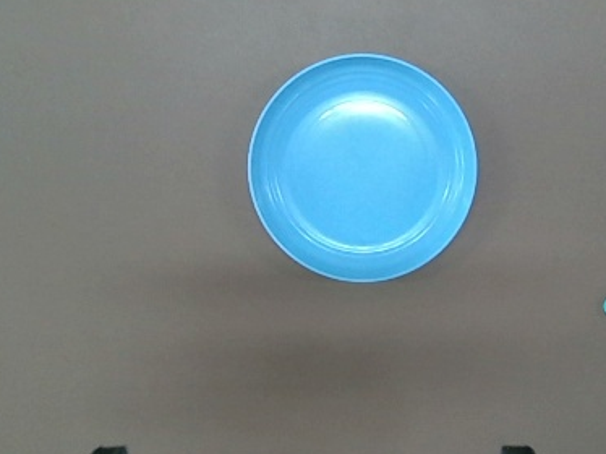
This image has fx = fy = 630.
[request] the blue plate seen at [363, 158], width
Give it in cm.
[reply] That'd be about 19.6 cm.
